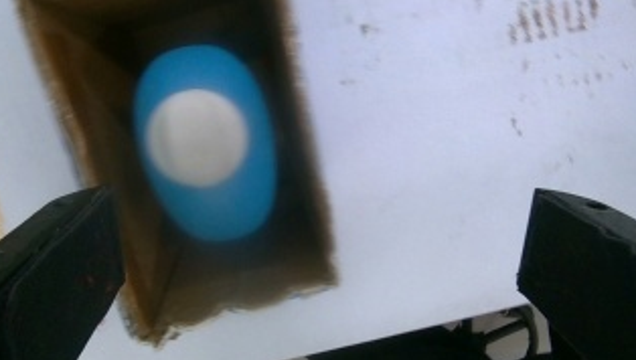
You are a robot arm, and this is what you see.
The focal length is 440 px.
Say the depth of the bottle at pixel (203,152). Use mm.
approximately 155mm
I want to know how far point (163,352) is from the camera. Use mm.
approximately 363mm
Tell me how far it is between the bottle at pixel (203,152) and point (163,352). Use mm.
approximately 275mm
